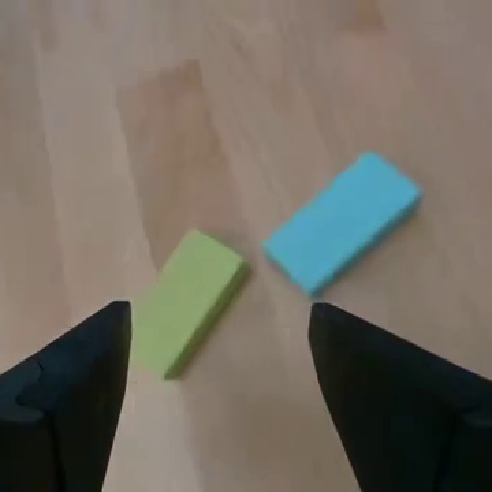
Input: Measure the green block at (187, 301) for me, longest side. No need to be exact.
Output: About 6 cm.
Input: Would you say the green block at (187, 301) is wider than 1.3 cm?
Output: Yep.
